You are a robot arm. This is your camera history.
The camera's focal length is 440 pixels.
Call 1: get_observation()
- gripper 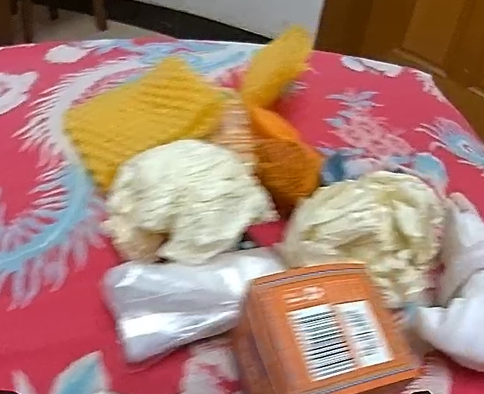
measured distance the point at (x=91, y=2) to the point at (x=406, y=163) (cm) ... 178.2
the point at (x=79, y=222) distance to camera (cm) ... 21.0
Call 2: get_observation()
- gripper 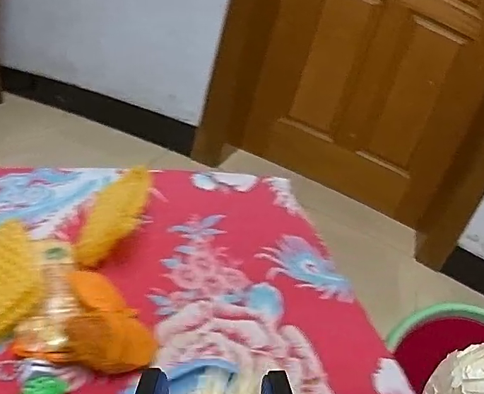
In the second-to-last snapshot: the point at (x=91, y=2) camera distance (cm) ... 168.1
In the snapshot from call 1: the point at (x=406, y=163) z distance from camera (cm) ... 29.3
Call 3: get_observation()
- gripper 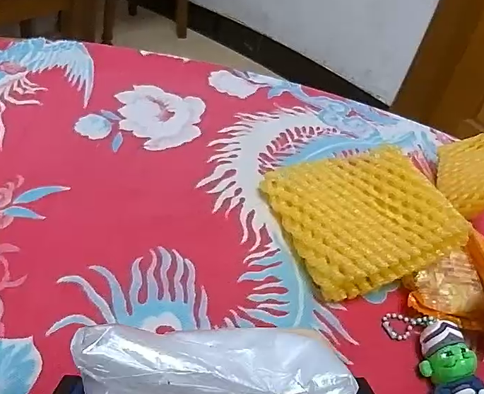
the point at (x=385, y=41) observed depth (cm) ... 138.9
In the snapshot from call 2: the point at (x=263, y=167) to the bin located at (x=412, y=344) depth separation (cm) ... 128.7
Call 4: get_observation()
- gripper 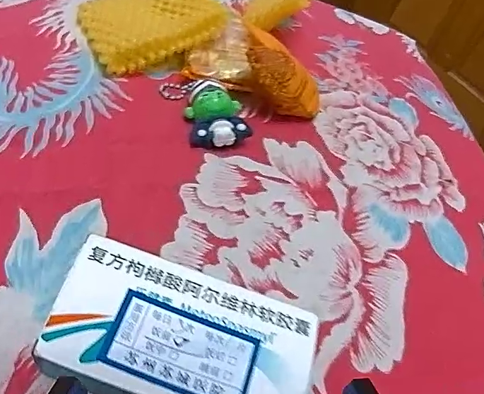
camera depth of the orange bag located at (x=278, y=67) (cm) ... 23.4
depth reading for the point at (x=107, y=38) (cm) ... 23.8
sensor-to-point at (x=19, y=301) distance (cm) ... 14.4
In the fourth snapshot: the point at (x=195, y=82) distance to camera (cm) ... 24.0
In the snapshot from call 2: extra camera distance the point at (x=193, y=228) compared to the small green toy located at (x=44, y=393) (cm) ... 17.9
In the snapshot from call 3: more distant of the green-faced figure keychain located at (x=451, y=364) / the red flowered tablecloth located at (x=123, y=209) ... red flowered tablecloth
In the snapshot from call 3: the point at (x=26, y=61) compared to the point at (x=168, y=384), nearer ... point at (x=168, y=384)
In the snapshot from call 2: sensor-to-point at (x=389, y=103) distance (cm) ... 148.9
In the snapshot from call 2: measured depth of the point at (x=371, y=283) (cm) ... 128.6
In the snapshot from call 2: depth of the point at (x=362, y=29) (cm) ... 141.0
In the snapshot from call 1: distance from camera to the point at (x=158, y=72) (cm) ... 26.6
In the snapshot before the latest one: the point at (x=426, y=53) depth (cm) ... 127.7
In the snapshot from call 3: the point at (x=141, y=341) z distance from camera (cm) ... 10.2
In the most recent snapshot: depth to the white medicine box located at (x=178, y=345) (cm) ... 13.2
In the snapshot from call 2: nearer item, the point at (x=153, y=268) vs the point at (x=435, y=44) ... point at (x=153, y=268)
